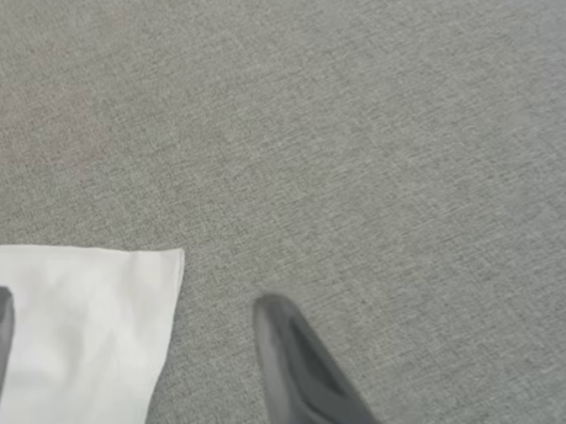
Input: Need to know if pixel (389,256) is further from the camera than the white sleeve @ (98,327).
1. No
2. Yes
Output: 2
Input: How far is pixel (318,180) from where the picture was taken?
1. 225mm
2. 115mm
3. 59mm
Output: 1
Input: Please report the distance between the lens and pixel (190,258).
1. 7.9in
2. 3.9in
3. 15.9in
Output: 1
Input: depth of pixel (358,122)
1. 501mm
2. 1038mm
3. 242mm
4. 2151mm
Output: 3
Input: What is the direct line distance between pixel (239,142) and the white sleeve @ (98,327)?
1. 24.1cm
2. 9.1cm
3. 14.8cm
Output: 2
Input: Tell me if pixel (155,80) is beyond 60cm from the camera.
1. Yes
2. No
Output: 2
